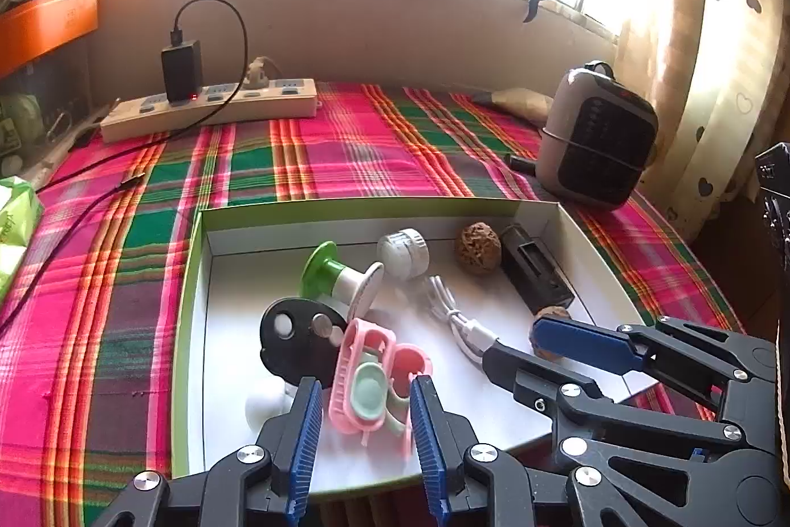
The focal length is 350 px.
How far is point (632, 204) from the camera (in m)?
0.342
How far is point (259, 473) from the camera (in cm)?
7.3
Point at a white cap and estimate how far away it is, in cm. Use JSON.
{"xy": [403, 250], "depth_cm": 18.4}
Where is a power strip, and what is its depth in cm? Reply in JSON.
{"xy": [286, 98], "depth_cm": 32.0}
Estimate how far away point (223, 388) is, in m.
0.147
